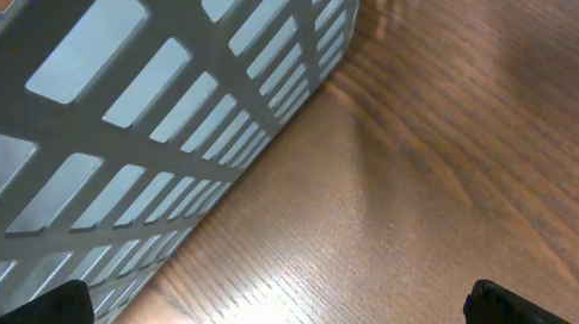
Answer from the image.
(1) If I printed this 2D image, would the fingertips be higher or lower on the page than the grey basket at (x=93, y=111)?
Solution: Lower.
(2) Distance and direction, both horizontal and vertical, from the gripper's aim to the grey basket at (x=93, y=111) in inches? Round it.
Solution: Left 2 inches and up 2 inches.
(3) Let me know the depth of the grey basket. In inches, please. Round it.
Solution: 3 inches.
